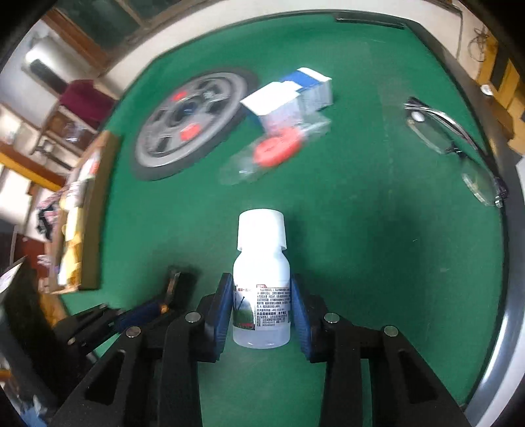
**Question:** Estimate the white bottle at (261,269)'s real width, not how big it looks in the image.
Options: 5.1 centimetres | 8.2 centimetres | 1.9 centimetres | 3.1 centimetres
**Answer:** 3.1 centimetres

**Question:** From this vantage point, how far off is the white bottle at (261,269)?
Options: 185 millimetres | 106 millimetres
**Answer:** 106 millimetres

